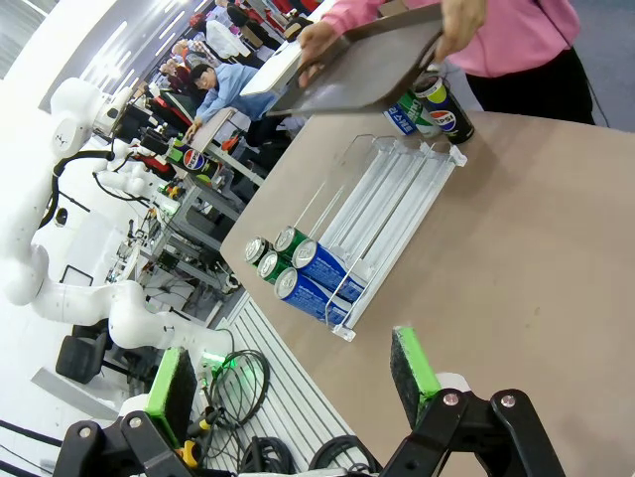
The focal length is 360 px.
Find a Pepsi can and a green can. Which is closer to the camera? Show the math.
Pepsi can: pixel (296, 288), depth ≈ 53.0 cm
Green can: pixel (272, 265), depth ≈ 59.9 cm
Depths: 53.0 < 59.9
Closer: Pepsi can
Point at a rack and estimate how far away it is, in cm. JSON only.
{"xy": [369, 208], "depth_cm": 71.3}
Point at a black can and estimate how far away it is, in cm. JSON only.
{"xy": [433, 93], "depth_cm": 54.6}
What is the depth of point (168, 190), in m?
2.676
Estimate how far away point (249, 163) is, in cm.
313.9
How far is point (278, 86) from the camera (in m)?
1.831
